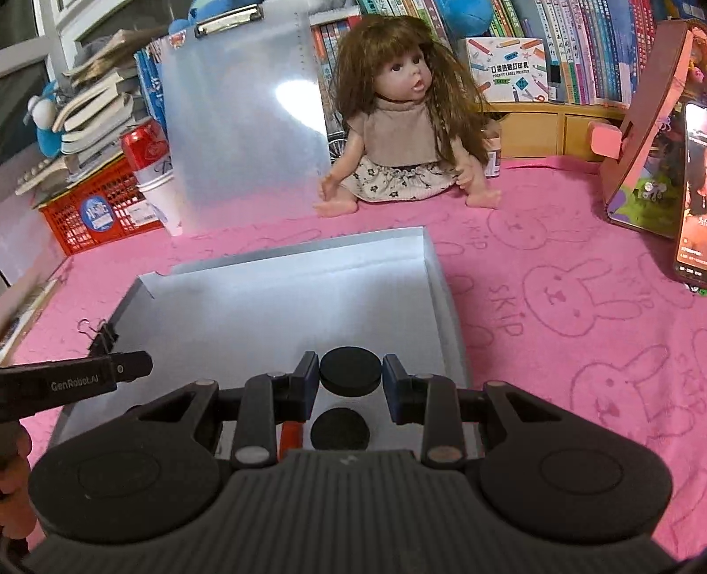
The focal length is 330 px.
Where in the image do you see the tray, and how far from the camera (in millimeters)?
(286,251), 286 millimeters

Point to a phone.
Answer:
(693,190)

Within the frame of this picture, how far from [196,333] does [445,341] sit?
0.203m

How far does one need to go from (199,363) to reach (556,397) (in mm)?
256

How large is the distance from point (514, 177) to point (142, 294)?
468mm

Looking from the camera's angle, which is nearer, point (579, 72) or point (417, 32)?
point (417, 32)

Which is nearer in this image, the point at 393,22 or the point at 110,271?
the point at 393,22

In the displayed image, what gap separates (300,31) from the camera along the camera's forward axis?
1.109 feet

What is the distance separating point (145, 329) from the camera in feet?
0.922

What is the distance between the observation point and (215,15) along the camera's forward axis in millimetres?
317

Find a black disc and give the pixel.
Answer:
[350, 369]

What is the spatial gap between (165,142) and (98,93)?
0.172m

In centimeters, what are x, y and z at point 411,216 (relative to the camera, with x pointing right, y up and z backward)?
(6.7, 6.9, -34.7)

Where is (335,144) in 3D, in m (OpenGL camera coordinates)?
(-0.019, 0.175, -0.396)

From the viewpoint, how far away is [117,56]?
31.8cm

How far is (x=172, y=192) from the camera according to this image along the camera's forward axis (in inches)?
16.12

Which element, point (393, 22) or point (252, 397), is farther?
point (393, 22)

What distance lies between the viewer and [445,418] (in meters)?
0.070

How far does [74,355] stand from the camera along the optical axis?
27.7 cm

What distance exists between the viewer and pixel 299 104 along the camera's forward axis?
14.79 inches
